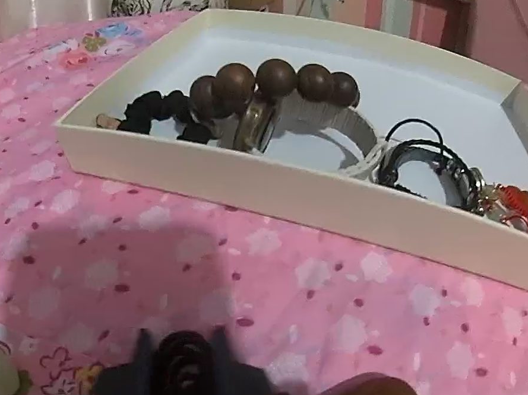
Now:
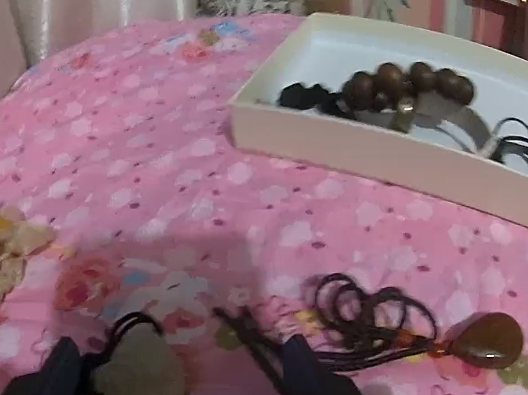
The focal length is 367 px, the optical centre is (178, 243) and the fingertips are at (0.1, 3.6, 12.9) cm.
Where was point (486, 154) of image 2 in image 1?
[367, 166]
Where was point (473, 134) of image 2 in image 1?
[358, 140]
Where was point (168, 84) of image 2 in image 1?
[33, 99]
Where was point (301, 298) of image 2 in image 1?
[88, 352]
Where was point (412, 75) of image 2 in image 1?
[260, 75]
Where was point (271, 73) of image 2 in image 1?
[125, 83]
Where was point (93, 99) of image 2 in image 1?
out of view
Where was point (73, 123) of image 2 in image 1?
out of view
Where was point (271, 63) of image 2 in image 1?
[125, 71]
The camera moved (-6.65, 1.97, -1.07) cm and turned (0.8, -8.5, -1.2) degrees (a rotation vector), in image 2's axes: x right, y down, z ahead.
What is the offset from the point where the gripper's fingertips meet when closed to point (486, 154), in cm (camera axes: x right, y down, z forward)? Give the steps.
Same point in image 1: (367, 166)
Lens distortion: too large to triangulate
Depth ≈ 15.1 cm
Right of the camera ≈ 17.8 cm
Down from the camera ≈ -5.1 cm
From the fingertips = (right, down, depth) − fingertips = (17.8, -5.1, 15.1) − (0.1, 3.6, 12.9) = (17.7, -8.7, 2.2) cm
Between the fingers? no
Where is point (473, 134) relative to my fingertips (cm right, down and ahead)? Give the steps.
Same point in image 1: (358, 140)
Lens distortion: too large to triangulate
Depth ≈ 17.2 cm
Right of the camera ≈ 19.0 cm
Down from the camera ≈ -7.0 cm
From the fingertips = (right, down, depth) − fingertips = (19.0, -7.0, 17.2) − (0.1, 3.6, 12.9) = (18.9, -10.6, 4.3) cm
Between the fingers? no
